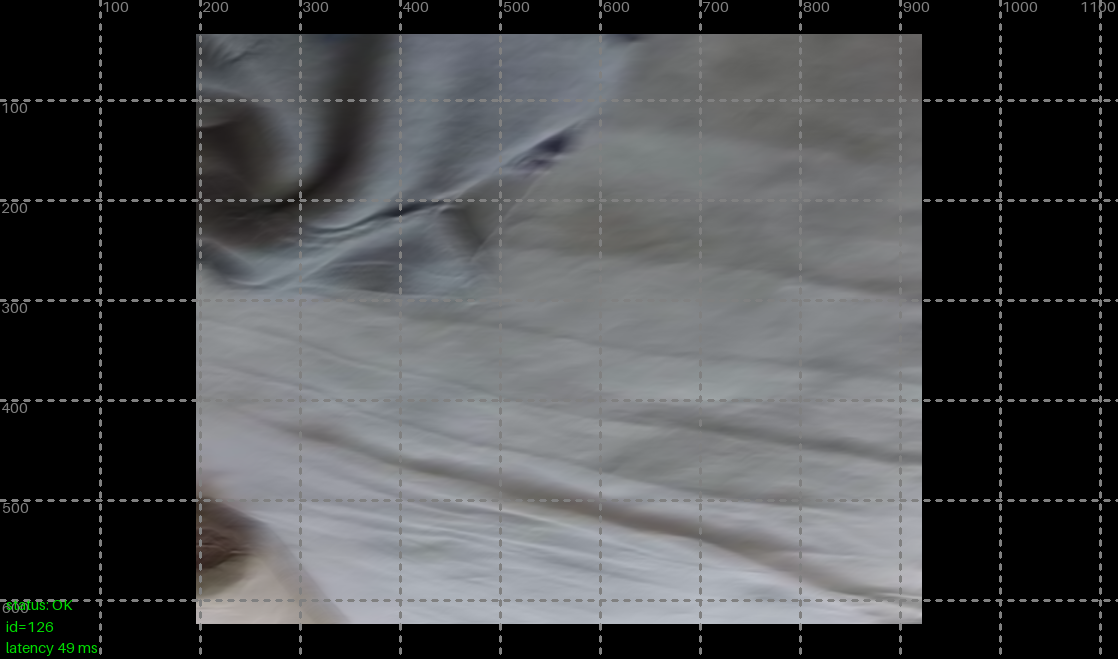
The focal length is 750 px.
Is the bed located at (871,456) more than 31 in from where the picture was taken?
No.
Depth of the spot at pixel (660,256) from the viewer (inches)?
10.8 in.
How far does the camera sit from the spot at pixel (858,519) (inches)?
15.3 in.
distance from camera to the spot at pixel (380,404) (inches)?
17.3 in.
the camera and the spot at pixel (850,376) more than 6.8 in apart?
Yes.
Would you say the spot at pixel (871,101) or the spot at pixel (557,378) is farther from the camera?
The spot at pixel (557,378).
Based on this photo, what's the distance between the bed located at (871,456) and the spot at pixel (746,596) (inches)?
8.8 in.
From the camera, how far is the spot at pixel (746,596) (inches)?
20.4 in.
